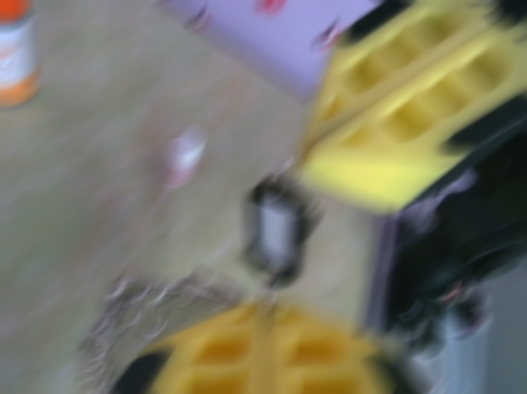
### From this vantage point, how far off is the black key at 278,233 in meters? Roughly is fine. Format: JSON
{"estimate_m": 0.10}

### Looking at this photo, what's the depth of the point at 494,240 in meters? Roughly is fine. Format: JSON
{"estimate_m": 0.30}

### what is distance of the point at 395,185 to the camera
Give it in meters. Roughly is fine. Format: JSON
{"estimate_m": 0.09}

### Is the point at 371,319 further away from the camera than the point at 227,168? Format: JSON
{"estimate": false}

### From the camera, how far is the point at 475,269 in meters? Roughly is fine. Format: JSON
{"estimate_m": 0.32}

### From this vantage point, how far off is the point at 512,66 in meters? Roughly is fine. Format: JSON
{"estimate_m": 0.08}

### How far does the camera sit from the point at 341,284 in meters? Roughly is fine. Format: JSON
{"estimate_m": 0.36}

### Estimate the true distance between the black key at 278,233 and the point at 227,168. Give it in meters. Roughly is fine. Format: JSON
{"estimate_m": 0.31}

